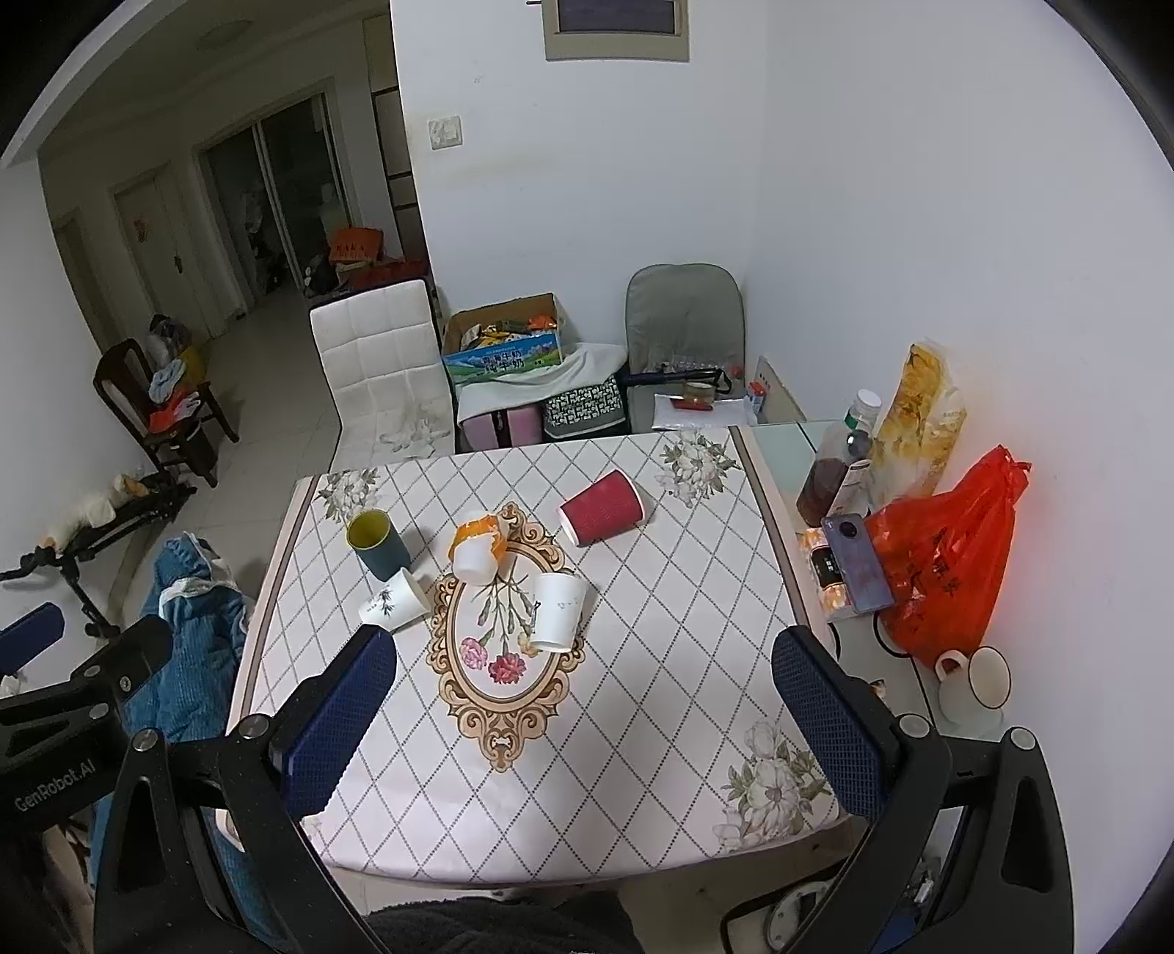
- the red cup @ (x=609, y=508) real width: 0.08 m
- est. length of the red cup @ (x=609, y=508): 0.12 m
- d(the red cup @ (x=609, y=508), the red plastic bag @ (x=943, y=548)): 0.46 m
